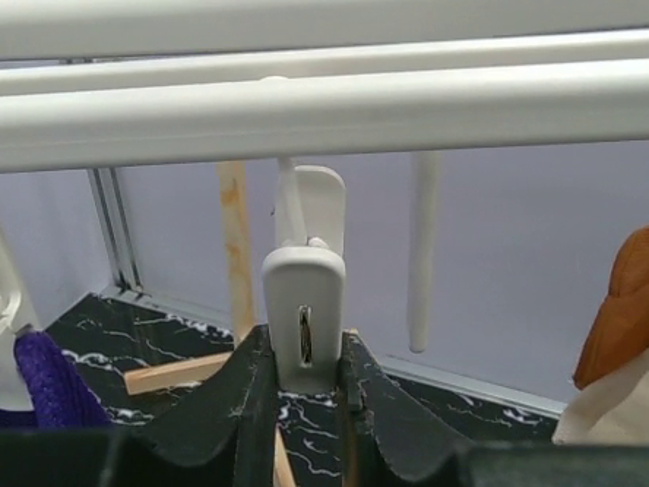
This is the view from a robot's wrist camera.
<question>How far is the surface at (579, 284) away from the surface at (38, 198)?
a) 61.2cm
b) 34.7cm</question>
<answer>a)</answer>
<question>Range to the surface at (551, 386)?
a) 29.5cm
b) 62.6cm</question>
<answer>b)</answer>
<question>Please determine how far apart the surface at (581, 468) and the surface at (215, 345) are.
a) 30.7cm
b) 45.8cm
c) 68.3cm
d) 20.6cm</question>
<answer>c)</answer>
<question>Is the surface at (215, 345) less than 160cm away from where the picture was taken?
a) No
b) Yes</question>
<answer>b)</answer>
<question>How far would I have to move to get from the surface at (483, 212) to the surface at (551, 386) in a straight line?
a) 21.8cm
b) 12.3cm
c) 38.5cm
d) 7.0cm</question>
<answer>a)</answer>
